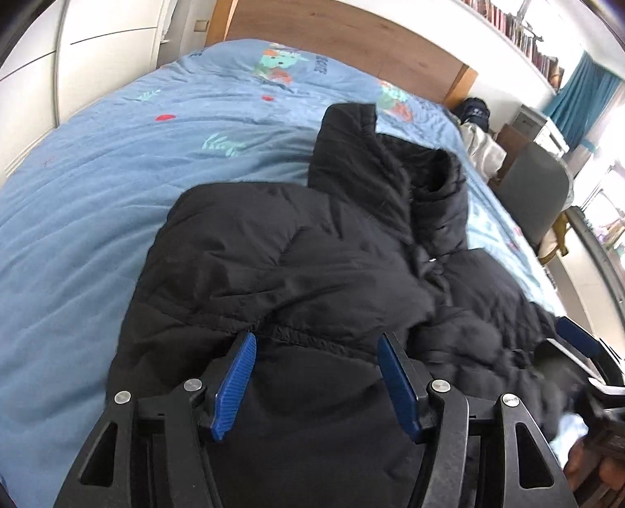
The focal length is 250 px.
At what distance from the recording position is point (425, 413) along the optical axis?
6.1 cm

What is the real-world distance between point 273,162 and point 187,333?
0.311 meters

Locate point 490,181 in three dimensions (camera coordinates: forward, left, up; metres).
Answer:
(1.234, -1.102, 0.470)

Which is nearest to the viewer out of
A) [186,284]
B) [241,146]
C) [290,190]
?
[186,284]

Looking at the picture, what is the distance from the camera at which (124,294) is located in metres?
0.180

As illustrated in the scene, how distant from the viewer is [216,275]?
14.6cm

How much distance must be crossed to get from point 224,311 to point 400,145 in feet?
1.624

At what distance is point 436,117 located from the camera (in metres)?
1.051

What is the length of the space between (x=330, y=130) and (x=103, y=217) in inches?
12.86

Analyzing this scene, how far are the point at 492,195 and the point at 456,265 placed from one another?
0.840 m

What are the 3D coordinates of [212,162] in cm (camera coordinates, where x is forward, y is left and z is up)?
(33.2, 14.5, 13.5)

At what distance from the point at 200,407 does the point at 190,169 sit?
1.074 ft

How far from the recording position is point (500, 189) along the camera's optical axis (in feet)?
3.694

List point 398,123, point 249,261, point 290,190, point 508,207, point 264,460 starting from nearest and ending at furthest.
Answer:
point 264,460, point 249,261, point 290,190, point 398,123, point 508,207

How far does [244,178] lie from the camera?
32.5 cm

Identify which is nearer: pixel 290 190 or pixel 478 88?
pixel 290 190

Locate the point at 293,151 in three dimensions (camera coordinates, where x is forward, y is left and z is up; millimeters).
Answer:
(407, 32, 177)

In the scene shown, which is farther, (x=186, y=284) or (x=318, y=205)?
(x=318, y=205)

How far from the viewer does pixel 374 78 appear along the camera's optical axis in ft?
3.337

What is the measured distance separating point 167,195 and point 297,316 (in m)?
0.237

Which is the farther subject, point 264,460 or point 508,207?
point 508,207

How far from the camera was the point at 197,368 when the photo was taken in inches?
4.52

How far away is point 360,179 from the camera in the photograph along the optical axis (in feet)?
0.998
